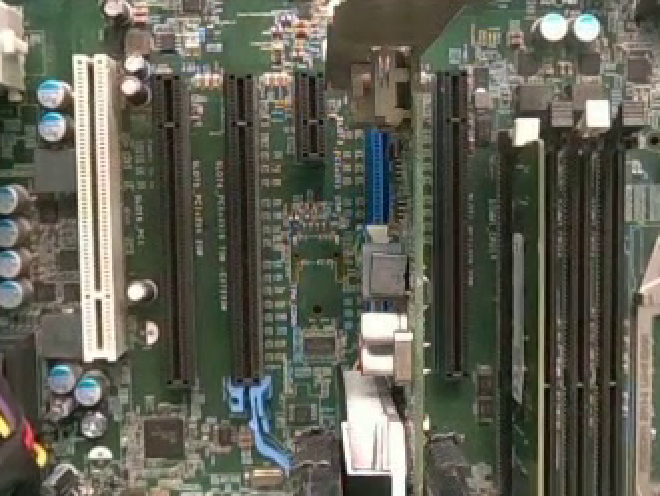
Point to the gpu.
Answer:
[384,442]

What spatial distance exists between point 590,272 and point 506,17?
8.0 centimetres

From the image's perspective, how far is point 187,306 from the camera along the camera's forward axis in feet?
0.77

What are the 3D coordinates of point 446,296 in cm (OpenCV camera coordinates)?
(3.5, 1.4, 23.6)

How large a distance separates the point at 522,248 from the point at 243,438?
10.0 cm

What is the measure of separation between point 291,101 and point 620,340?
0.12 meters

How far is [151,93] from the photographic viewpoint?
0.23m

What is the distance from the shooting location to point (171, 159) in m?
0.23

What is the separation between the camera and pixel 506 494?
24.4 cm

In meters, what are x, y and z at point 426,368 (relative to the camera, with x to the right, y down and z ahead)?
(0.029, 0.036, 0.238)

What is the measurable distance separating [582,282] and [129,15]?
0.510ft

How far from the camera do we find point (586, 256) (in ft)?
0.78

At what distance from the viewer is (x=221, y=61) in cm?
23.1

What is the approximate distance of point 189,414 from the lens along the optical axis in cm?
23.9

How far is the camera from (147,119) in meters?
0.23
